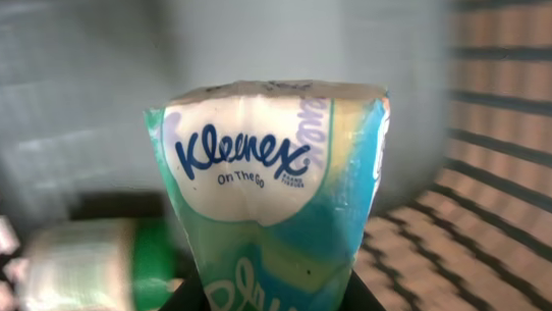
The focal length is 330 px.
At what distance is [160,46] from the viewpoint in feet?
0.784

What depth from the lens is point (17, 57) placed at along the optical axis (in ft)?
0.717

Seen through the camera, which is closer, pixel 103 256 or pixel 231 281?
pixel 231 281

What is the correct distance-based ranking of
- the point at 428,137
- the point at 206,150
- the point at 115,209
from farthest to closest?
the point at 428,137 > the point at 115,209 > the point at 206,150

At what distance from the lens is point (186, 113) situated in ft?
0.205

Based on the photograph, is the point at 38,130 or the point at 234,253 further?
the point at 38,130

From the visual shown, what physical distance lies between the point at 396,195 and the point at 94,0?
29.3 centimetres

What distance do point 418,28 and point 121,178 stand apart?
274 mm

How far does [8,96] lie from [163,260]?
152 mm

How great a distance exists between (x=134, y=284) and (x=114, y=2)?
18.9 cm

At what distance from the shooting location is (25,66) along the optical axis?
221 millimetres

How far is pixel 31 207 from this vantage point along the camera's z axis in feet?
0.799

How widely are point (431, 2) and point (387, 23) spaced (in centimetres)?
4.3

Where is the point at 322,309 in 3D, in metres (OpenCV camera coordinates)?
(0.009, 0.030, 0.065)

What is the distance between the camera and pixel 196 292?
2.74 inches

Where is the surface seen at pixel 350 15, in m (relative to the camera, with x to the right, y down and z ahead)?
(0.061, -0.113, 0.264)

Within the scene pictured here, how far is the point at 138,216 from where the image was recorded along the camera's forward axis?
269 millimetres

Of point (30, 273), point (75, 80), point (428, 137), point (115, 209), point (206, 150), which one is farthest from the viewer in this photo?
point (428, 137)

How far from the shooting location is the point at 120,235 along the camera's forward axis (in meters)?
0.223

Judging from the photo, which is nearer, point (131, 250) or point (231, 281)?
point (231, 281)

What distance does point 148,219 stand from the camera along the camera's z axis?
0.813ft

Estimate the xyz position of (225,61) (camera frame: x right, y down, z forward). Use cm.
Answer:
(-3.9, -7.2, 25.3)

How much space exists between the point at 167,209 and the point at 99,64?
12.1 cm
